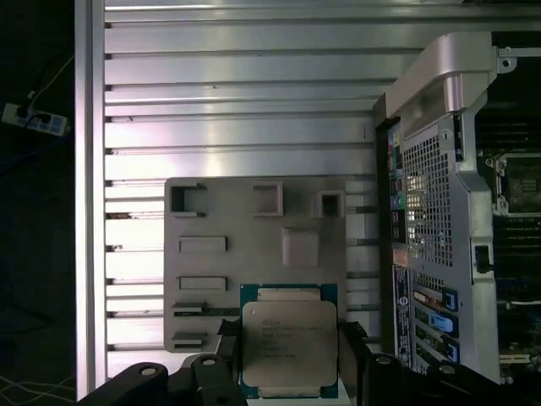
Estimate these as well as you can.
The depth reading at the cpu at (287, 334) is 5.7 inches.
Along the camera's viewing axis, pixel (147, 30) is 16.3 inches out.
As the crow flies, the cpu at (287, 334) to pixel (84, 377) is 14.7 inches.
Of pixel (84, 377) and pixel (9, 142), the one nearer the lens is pixel (84, 377).
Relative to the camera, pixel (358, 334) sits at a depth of 5.3 inches.
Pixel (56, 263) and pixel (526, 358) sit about 53.3 inches from each other.
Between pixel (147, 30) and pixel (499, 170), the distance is 18.1 inches.
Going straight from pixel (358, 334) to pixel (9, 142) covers 58.8 inches.
